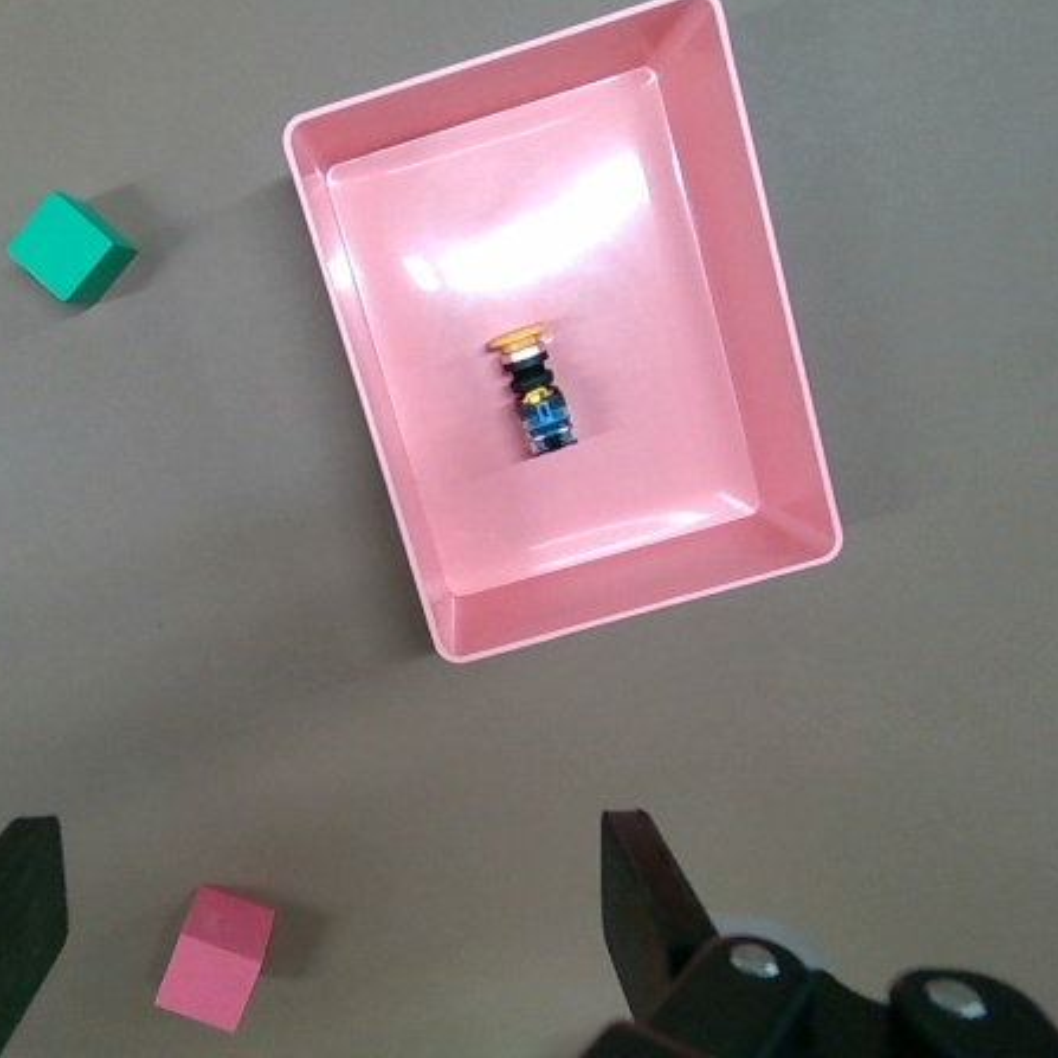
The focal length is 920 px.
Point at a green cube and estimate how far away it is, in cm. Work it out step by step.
Pixel: (65, 242)
Edges: (42, 282), (100, 216)
Span in pixels = sqrt((100 - 42)^2 + (282 - 216)^2) = 88 px
Real span: about 5.4 cm
Depth = focal length * real span / span in pixels = 920 * 5.4 / 88 = 56.5 cm
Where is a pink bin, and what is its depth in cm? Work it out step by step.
Pixel: (564, 181)
Edges: (496, 53), (654, 606)
Span in pixels = sqrt((654 - 496)^2 + (606 - 53)^2) = 575 px
Real span: about 32.5 cm
Depth = focal length * real span / span in pixels = 920 * 32.5 / 575 = 52.0 cm
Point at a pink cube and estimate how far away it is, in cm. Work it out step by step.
Pixel: (223, 940)
Edges: (179, 944), (256, 973)
Span in pixels = sqrt((256 - 179)^2 + (973 - 944)^2) = 82 px
Real span: about 5.7 cm
Depth = focal length * real span / span in pixels = 920 * 5.7 / 82 = 64.0 cm
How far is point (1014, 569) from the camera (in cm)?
61.0
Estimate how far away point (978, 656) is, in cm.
62.2
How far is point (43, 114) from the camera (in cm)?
58.4
